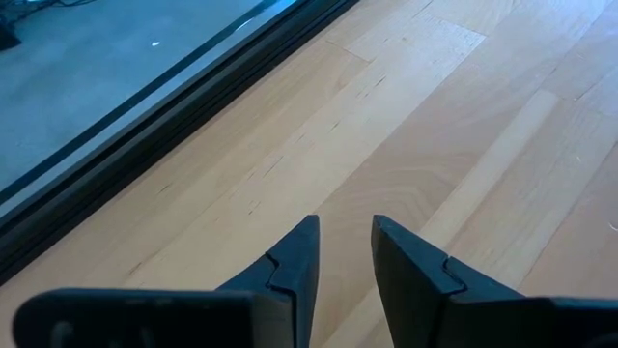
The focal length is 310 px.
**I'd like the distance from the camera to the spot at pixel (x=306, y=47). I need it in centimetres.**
23.5

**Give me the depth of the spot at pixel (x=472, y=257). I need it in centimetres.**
14.7

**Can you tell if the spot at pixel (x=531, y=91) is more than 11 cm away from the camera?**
yep

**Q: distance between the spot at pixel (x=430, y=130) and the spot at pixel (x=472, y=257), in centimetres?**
7.6

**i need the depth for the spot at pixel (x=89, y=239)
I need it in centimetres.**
17.3

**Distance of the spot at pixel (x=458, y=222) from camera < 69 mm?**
nope

